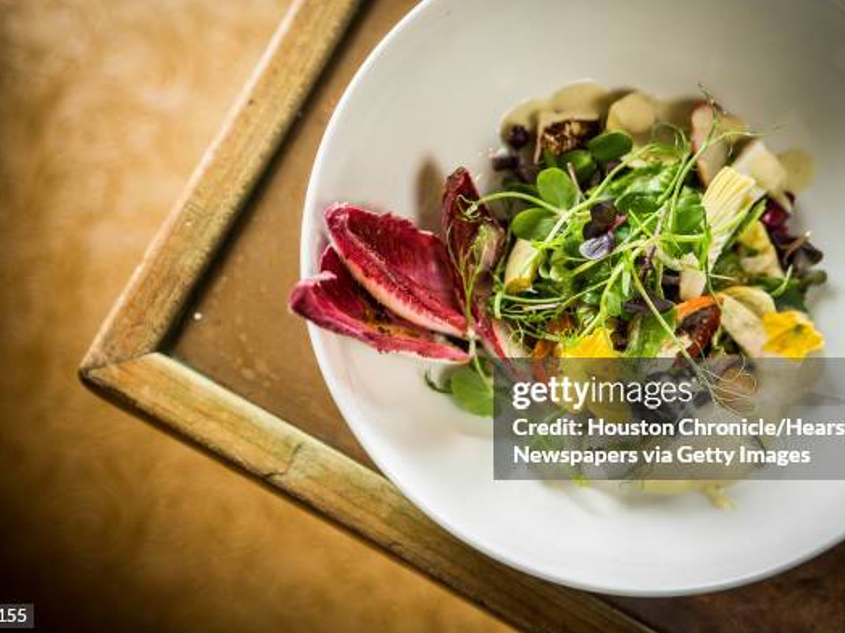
Question: Could you estimate how far the salad in bowl located at x=586, y=247 is from the camera? No need to be exact.
Answer: 50cm

Question: How far away does the sliced vegetable located at x=724, y=208 sit from the point where this was shot? No need to be exact.
Answer: 51cm

Question: Does the camera see the radicchio leaf located at x=363, y=314 at a greater distance than the spot at x=157, y=456? Return a boolean.
Answer: false

Question: The radicchio leaf located at x=363, y=314 to the sliced vegetable located at x=724, y=208, how far? No need to be exact.
Answer: 16cm

Question: Depth of the spot at x=629, y=224 from the viewer? No need to be exact.
Answer: 51cm

